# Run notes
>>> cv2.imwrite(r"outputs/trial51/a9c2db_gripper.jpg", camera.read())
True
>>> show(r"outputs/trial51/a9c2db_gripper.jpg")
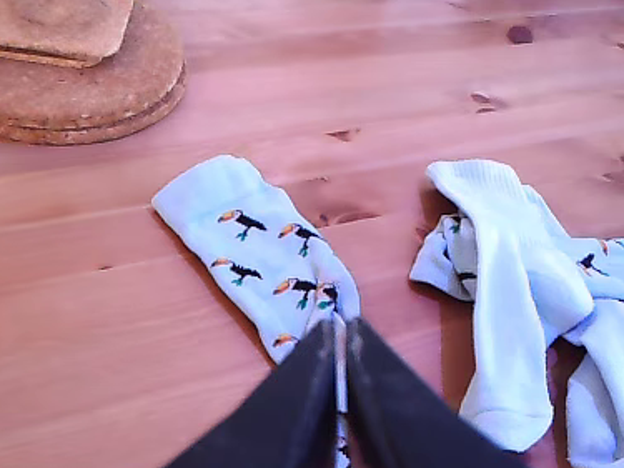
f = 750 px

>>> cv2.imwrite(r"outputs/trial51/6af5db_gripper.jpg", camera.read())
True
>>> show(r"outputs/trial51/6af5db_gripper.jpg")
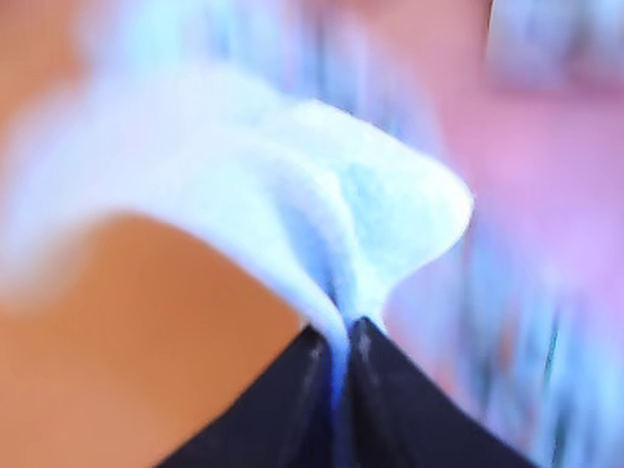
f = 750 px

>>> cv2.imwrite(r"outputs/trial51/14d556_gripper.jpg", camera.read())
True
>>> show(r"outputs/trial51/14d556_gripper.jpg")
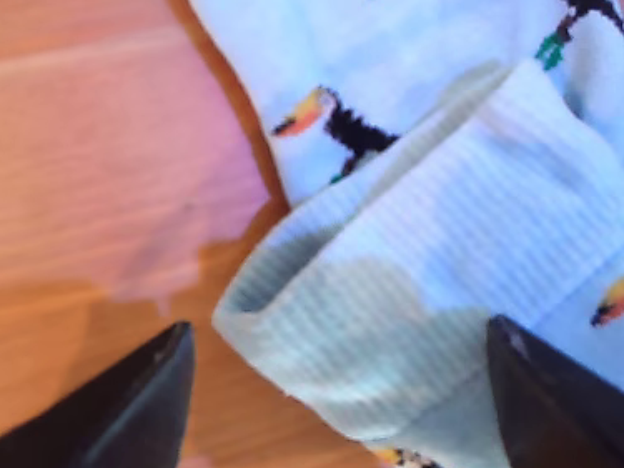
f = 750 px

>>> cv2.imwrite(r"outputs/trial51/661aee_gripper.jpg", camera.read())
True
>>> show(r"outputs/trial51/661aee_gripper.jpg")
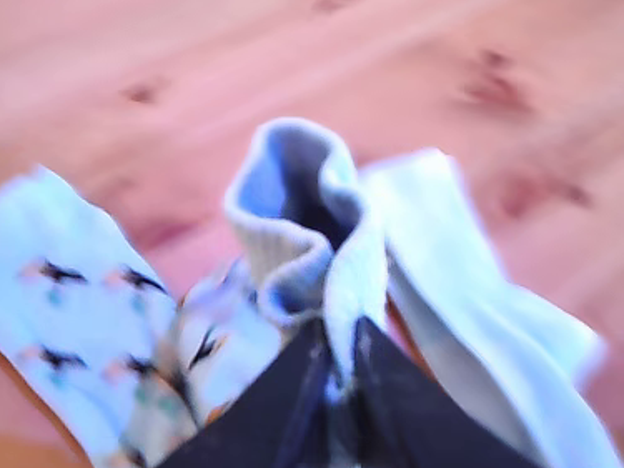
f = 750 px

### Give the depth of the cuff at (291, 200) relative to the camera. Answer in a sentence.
In this image, the depth of the cuff at (291, 200) is roughly 16.4 centimetres.

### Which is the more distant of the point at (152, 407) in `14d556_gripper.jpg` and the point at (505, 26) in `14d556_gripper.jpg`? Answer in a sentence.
Of the point at (152, 407) in `14d556_gripper.jpg` and the point at (505, 26) in `14d556_gripper.jpg`, the one with the larger depth is the point at (505, 26) in `14d556_gripper.jpg`.

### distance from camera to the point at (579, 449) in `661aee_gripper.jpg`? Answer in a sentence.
The depth at the point at (579, 449) in `661aee_gripper.jpg` is 35.1 centimetres.

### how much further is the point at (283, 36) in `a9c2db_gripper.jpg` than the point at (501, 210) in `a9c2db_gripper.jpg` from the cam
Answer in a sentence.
The point at (283, 36) in `a9c2db_gripper.jpg` sits deeper in the scene than the point at (501, 210) in `a9c2db_gripper.jpg`, by 16.0 centimetres.

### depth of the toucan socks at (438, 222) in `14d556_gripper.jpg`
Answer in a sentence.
In camera coordinates, the toucan socks at (438, 222) in `14d556_gripper.jpg` has a depth of 13.6 centimetres.

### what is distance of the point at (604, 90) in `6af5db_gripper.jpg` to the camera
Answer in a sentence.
In camera coordinates, the point at (604, 90) in `6af5db_gripper.jpg` has a depth of 30.6 centimetres.

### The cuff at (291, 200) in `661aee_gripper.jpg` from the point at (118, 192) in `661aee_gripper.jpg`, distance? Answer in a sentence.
The Euclidean distance from the cuff at (291, 200) in `661aee_gripper.jpg` to the point at (118, 192) in `661aee_gripper.jpg` measures 26.0 centimetres.

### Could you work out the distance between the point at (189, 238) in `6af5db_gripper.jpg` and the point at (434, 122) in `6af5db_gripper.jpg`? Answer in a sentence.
The real-world distance between the point at (189, 238) in `6af5db_gripper.jpg` and the point at (434, 122) in `6af5db_gripper.jpg` is approximately 11.2 centimetres.

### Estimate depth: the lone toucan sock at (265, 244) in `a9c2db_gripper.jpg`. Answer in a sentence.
The distance between the lens and the lone toucan sock at (265, 244) in `a9c2db_gripper.jpg` is 46.6 centimetres.

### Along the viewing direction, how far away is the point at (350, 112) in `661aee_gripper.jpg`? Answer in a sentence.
The camera is separated from the point at (350, 112) in `661aee_gripper.jpg` by 46.1 centimetres.

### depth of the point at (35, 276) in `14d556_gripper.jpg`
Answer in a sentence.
The camera's distance to the point at (35, 276) in `14d556_gripper.jpg` comes out to 14.8 centimetres.

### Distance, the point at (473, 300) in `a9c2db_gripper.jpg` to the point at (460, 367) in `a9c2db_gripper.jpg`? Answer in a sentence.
The actual distance between the point at (473, 300) in `a9c2db_gripper.jpg` and the point at (460, 367) in `a9c2db_gripper.jpg` is close to 4.7 centimetres.

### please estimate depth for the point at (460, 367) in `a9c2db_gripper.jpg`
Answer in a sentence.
The camera sees the point at (460, 367) in `a9c2db_gripper.jpg` at a depth of 43.1 centimetres.

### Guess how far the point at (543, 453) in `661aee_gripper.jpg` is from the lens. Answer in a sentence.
By my estimate, the point at (543, 453) in `661aee_gripper.jpg` is 35.3 centimetres from the camera.

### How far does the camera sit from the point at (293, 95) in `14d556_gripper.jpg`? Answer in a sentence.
Relative to the camera, the point at (293, 95) in `14d556_gripper.jpg` sits at a depth of 14.5 centimetres.

